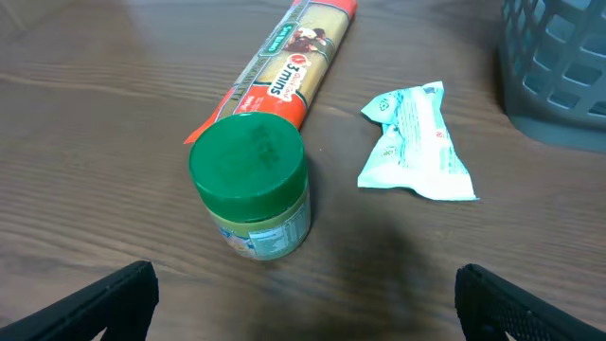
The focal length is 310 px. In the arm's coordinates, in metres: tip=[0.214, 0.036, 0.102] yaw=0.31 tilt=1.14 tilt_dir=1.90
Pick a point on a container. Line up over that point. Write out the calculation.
Container: at (559, 66)
Where the gripper would land: below the image
Gap right in the image ≈ 0.183 m
Gap up in the image ≈ 0.164 m
Image right, in the arm's axes = (cos(yaw), sin(yaw)) = (cos(0.31), sin(0.31)) = (0.952, 0.305)
Image up, in the arm's axes = (-sin(yaw), cos(yaw)) = (-0.305, 0.952)
Move = gap right · image right + gap up · image up = 0.183 · (0.952, 0.305) + 0.164 · (-0.305, 0.952) = (0.124, 0.212) m
Target = tip + move = (0.214, 0.036) + (0.124, 0.212) = (0.338, 0.248) m
Length of the move = √(0.124² + 0.212²) = 0.246 m
Already lined up (within 0.02 m)? 0.246 ≥ 0.02, so no
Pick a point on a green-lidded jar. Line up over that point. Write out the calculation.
Green-lidded jar: at (251, 193)
Where the gripper would land: below the image
Gap right in the image ≈ -0.028 m
Gap up in the image ≈ 0.055 m
Image right, in the arm's axes = (cos(yaw), sin(yaw)) = (cos(0.31), sin(0.31)) = (0.952, 0.305)
Image up, in the arm's axes = (-sin(yaw), cos(yaw)) = (-0.305, 0.952)
Move = gap right · image right + gap up · image up = -0.028 · (0.952, 0.305) + 0.055 · (-0.305, 0.952) = (-0.043, 0.044) m
Target = tip + move = (0.214, 0.036) + (-0.043, 0.044) = (0.171, 0.080) m
Length of the move = √((-0.043)² + 0.044²) = 0.062 m
Already lined up (within 0.02 m)? 0.062 ≥ 0.02, so no
